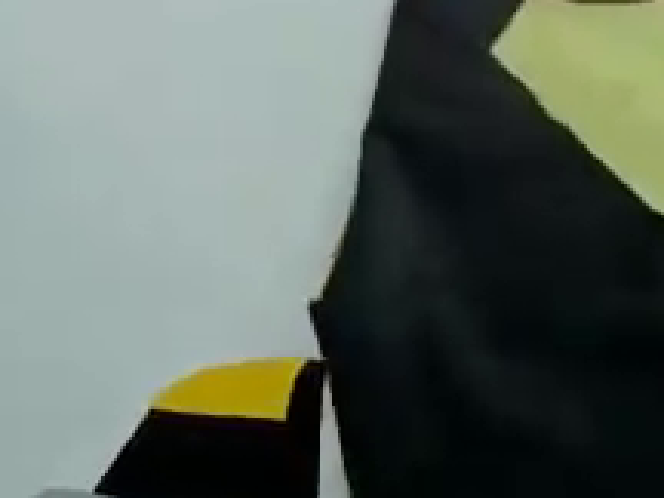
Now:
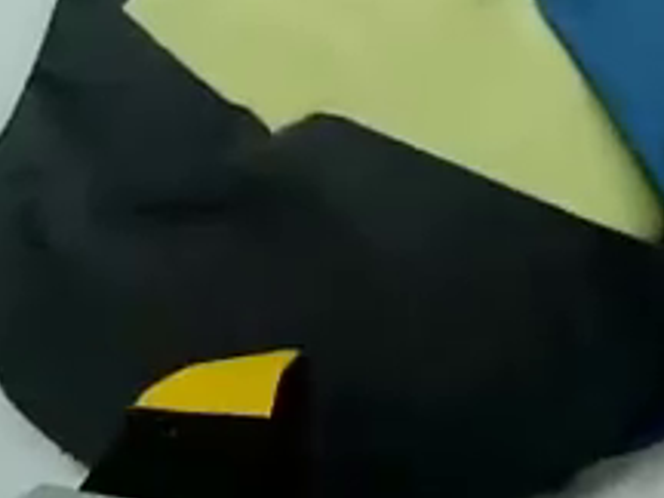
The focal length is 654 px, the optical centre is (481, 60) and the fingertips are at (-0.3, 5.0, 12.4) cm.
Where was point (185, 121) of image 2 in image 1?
[604, 229]
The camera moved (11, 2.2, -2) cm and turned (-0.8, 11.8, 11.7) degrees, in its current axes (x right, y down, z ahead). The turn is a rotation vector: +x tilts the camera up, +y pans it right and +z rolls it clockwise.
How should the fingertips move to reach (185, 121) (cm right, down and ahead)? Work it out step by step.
Match in image 1: (604, 229)
Lens distortion: too large to triangulate
Depth by eye: about 21.0 cm
Right of the camera: about -10.3 cm
Down from the camera: about 2.1 cm
Offset = (right, down, depth) - fingertips = (-10.3, 2.1, 21.0) - (-0.3, 5.0, 12.4) = (-10.0, -2.9, 8.6) cm
If I closed now, would that point be between the fingertips? no
